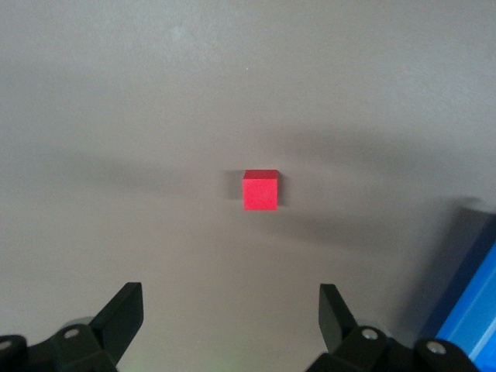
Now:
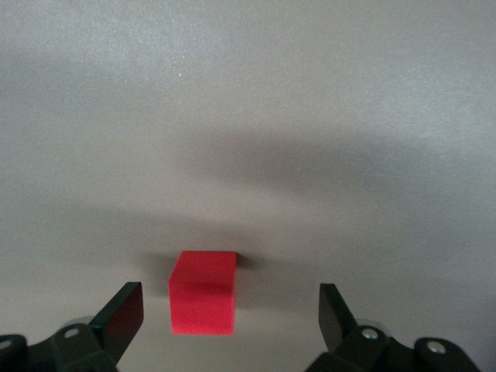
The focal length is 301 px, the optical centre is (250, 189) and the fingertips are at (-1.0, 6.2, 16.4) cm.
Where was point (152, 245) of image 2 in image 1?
[226, 166]
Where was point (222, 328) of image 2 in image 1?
[273, 207]
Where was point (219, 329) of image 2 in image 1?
[271, 208]
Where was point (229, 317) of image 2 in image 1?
[275, 200]
